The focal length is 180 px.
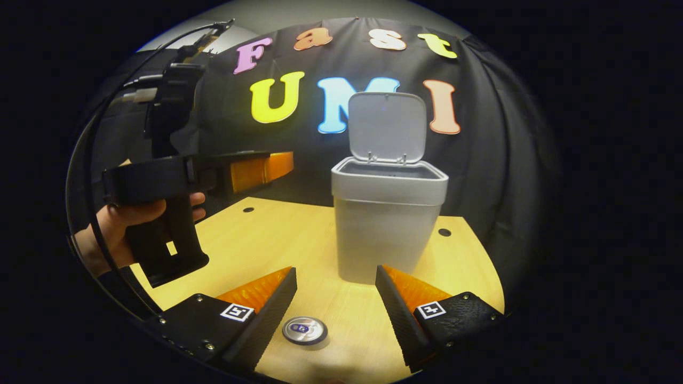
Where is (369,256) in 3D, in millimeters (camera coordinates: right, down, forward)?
(63, 133, 312)

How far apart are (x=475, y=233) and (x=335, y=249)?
2.625ft

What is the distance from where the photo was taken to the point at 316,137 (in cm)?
67.7

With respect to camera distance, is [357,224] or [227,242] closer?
[357,224]

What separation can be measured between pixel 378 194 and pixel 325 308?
0.899 ft

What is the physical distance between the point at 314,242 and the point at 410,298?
0.435 meters

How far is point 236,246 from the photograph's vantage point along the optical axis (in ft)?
1.432

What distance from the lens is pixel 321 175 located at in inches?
28.95

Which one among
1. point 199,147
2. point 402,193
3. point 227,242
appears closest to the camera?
point 402,193

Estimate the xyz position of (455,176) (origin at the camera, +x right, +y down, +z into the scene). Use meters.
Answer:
(0.546, -0.104, 0.644)

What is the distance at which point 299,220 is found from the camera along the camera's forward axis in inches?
24.69

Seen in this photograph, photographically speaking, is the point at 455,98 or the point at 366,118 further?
the point at 455,98

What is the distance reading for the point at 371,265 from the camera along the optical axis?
1.053 feet

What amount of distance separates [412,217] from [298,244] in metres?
0.352

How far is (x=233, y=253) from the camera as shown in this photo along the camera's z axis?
0.402 meters

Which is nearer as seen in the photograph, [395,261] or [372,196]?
[372,196]

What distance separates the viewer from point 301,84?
1.951ft

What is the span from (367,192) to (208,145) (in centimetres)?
100.8

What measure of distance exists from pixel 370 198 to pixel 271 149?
0.636 m

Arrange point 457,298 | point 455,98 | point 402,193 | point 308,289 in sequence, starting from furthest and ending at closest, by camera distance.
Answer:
point 455,98
point 308,289
point 402,193
point 457,298

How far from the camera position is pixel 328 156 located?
2.295 ft

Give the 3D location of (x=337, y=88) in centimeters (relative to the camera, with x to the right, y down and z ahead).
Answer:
(0.2, -51.1, 58.1)

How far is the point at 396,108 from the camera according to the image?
33.4 centimetres
